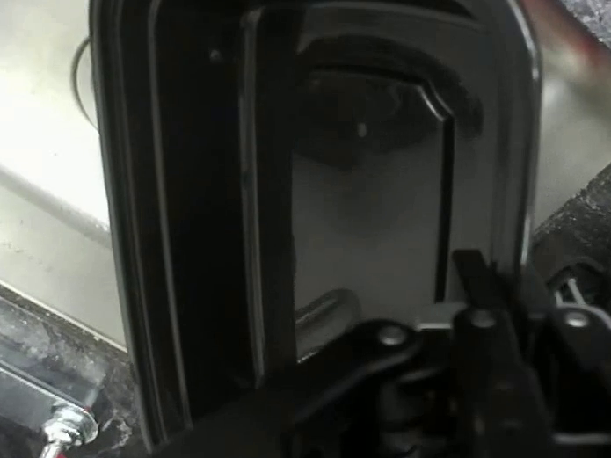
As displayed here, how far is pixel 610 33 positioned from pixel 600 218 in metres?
0.122

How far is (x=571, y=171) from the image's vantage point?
0.409 m

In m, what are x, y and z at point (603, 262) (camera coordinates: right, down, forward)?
(0.198, 0.022, 0.411)

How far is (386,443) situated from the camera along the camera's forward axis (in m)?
0.123

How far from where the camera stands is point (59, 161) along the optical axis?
0.578 meters

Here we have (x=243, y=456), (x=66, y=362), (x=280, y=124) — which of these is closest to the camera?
(x=243, y=456)

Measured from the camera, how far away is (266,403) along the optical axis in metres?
0.103

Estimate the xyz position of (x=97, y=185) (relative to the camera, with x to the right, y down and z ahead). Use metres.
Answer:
(-0.179, -0.038, 0.587)

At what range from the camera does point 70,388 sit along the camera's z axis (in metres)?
0.515

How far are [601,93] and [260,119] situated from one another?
238mm

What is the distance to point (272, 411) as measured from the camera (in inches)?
3.94

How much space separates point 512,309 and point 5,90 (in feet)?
1.720

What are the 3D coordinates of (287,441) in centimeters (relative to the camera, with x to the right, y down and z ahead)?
(-0.2, 3.1, 9.4)

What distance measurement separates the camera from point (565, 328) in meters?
0.121

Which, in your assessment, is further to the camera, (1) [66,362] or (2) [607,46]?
(1) [66,362]

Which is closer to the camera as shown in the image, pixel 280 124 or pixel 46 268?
pixel 280 124

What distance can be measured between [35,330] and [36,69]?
0.208 metres

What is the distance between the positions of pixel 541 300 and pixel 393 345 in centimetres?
4.0

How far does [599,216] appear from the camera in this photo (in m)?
0.404

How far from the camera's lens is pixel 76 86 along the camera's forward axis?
545 millimetres

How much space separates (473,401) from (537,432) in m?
0.011

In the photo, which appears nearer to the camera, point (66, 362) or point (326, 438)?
point (326, 438)

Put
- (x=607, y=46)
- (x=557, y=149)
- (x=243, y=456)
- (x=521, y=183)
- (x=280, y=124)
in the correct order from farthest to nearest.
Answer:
(x=557, y=149), (x=607, y=46), (x=280, y=124), (x=521, y=183), (x=243, y=456)
